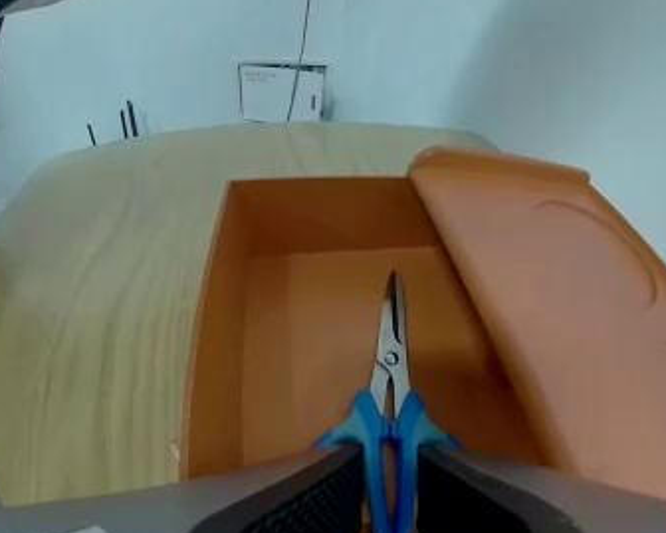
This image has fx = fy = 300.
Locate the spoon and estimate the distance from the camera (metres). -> I don't see any spoon in this image.
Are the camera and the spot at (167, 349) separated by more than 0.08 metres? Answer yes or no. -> Yes.
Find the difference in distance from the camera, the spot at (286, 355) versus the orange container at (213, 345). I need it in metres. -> Estimated 0.041 metres.
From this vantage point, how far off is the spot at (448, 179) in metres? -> 0.162 metres.
